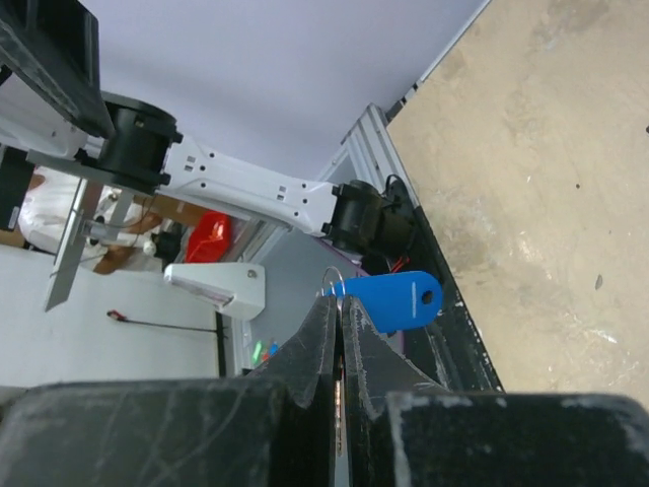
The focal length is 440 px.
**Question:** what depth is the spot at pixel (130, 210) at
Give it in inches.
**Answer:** The depth is 51.0in.

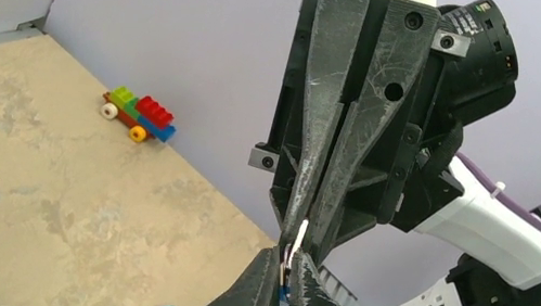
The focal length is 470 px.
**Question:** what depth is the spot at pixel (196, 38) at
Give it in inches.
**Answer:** The depth is 33.7in.

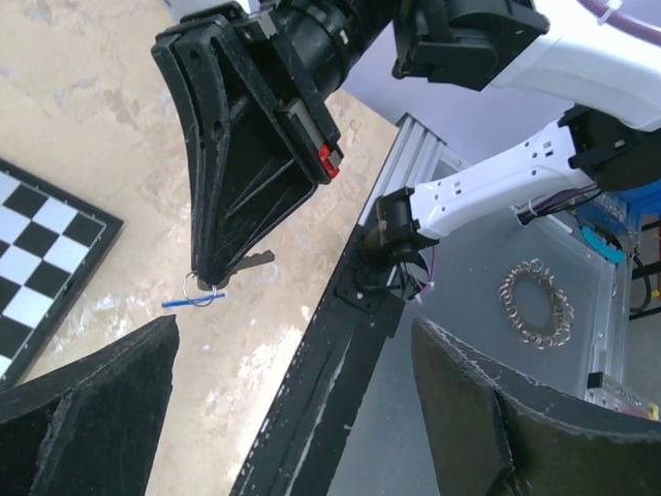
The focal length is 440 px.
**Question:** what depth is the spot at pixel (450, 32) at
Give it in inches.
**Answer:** The depth is 10.0in.

